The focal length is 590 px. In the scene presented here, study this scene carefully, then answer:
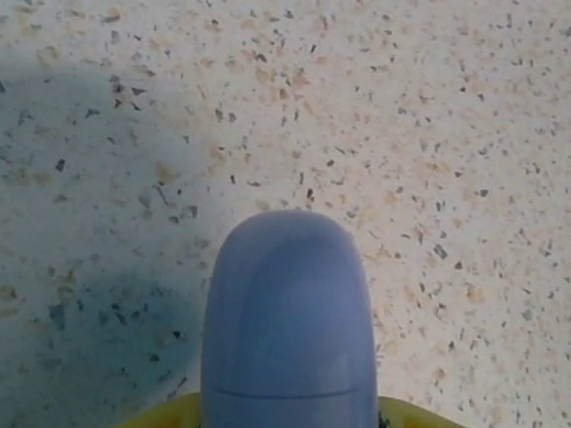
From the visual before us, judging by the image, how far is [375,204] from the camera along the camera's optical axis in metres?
0.151

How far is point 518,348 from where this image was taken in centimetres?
17.2

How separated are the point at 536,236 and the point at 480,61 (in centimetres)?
5.8

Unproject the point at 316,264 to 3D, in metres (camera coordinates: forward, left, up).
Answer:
(0.071, -0.004, -0.006)

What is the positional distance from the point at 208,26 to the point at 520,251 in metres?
0.115

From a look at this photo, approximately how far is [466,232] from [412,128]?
1.34 inches

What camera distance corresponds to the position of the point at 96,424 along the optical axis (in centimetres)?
10.4

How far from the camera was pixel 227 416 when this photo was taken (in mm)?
67

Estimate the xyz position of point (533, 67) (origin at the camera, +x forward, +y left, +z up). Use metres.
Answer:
(0.205, -0.086, 0.051)

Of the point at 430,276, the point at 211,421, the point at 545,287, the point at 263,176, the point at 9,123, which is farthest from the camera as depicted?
the point at 545,287

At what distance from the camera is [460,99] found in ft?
0.587

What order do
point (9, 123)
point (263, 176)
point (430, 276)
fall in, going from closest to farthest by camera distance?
point (9, 123)
point (263, 176)
point (430, 276)

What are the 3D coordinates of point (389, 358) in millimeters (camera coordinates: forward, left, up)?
(144, -25, -35)

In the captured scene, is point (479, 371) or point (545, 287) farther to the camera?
point (545, 287)

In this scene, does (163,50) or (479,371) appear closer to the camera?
(163,50)

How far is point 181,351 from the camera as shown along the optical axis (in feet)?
0.378

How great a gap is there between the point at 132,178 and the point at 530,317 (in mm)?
127

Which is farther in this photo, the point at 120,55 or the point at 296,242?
the point at 120,55

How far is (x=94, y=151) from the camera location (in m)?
0.113

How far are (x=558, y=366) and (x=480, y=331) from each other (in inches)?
1.46

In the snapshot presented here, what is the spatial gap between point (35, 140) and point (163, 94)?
28 millimetres

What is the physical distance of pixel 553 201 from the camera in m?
0.197

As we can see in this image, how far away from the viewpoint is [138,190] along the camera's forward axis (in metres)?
0.117
